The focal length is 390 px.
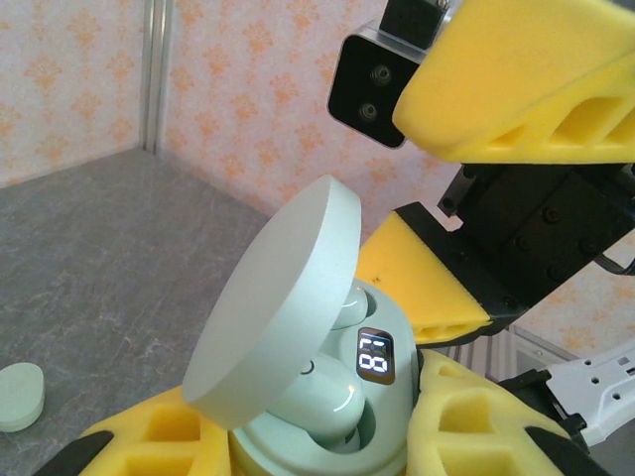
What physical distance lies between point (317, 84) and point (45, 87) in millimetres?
426

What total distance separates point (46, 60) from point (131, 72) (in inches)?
6.46

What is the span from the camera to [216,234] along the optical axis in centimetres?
65.4

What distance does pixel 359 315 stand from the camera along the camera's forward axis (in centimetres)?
9.2

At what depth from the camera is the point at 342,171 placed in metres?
0.713

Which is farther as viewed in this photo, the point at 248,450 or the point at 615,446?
the point at 615,446

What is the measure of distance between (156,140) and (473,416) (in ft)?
2.856

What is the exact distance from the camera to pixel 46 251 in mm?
519

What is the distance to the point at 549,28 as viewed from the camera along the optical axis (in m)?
0.064

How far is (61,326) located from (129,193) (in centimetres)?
29.7

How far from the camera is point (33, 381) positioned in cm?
36.1

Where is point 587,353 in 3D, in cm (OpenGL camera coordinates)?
(47.1, -19.6, -66.1)

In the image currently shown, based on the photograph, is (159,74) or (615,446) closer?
(615,446)

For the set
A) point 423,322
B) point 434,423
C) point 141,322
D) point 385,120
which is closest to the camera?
point 434,423

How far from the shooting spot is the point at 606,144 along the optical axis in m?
0.075

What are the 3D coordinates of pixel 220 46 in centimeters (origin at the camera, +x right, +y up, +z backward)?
(-16.4, 34.4, -69.2)

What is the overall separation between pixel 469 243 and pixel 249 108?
0.637 m

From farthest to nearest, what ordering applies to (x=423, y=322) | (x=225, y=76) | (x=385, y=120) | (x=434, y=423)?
(x=225, y=76) > (x=385, y=120) > (x=423, y=322) > (x=434, y=423)

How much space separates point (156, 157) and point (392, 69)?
28.88 inches

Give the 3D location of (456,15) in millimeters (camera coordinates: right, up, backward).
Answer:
(27, 42, -72)

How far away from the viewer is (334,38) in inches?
24.06

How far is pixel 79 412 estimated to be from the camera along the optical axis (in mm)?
375
